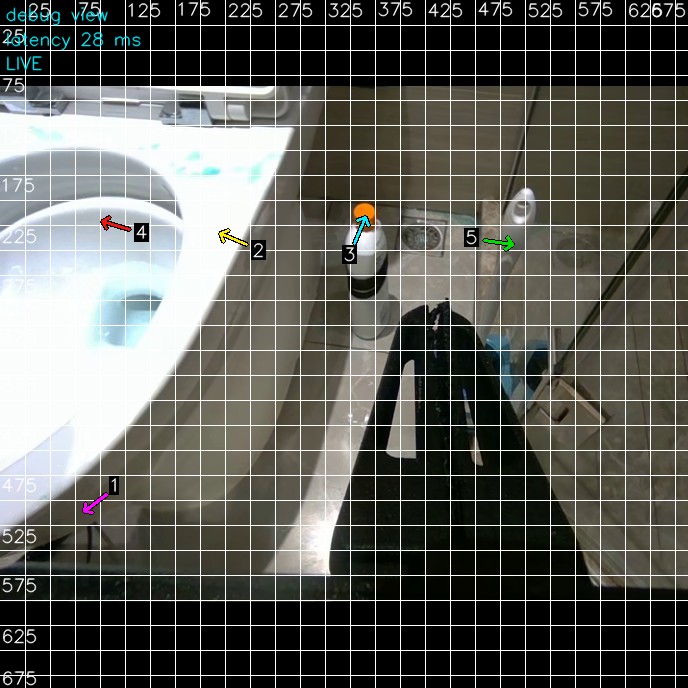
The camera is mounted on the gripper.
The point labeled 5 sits 16.0 inches from the camera.
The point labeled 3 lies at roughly 25.0 inches from the camera.
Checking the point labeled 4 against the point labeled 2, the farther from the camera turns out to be the point labeled 4.
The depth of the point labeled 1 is 15.4 inches.
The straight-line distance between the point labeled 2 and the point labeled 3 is 9.8 inches.
